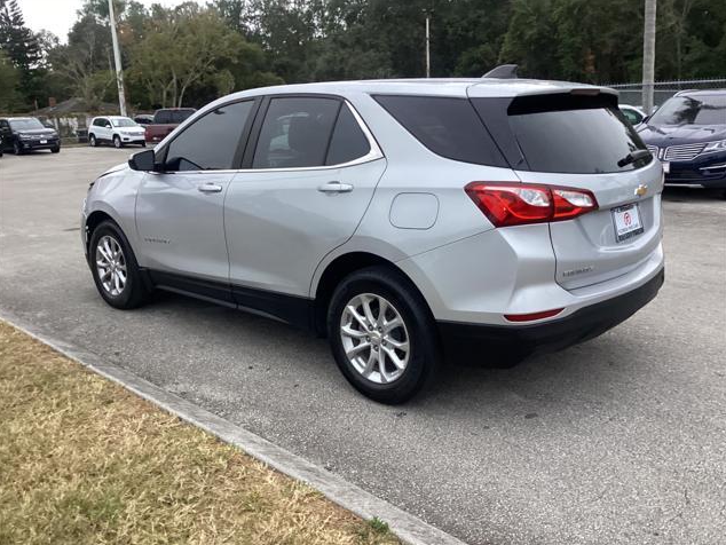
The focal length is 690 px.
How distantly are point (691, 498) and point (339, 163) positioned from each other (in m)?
2.44

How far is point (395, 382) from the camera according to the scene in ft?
12.6

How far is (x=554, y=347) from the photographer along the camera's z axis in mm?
3477

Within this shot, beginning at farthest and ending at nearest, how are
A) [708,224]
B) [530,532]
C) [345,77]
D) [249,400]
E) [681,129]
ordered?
[345,77], [681,129], [708,224], [249,400], [530,532]

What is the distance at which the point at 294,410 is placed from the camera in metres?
3.94

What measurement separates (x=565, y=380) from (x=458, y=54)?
76.1m

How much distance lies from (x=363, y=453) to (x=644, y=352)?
2.27 m

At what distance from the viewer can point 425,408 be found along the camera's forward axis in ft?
12.8

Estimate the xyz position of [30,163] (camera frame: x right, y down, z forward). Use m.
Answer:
(-12.33, -4.05, 25.69)

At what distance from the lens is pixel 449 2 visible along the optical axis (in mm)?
76218

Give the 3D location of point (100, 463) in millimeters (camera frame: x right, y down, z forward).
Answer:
(-1184, 859, 3126)

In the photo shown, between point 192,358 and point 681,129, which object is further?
point 681,129

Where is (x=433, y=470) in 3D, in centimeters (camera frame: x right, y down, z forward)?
(33, 93, 328)

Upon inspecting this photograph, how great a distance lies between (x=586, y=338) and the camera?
3651mm

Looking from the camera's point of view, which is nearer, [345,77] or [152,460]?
[152,460]

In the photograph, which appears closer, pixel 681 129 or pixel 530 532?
pixel 530 532

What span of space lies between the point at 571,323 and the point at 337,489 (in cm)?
142

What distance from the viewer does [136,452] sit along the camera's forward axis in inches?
126

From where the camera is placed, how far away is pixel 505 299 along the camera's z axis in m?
3.35

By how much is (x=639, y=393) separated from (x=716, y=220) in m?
6.18

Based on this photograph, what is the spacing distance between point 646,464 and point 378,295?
5.12 ft

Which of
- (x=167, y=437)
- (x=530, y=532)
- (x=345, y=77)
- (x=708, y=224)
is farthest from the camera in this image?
(x=345, y=77)

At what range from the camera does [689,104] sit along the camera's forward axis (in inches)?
458
